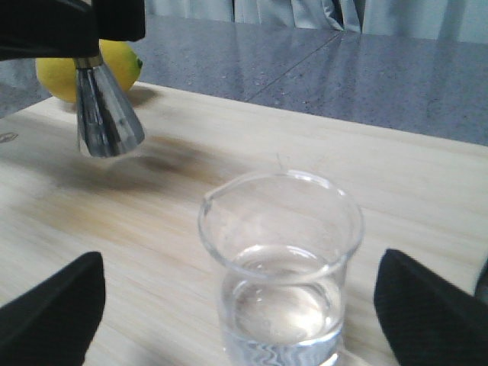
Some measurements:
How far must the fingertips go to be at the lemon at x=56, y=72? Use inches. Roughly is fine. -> 11
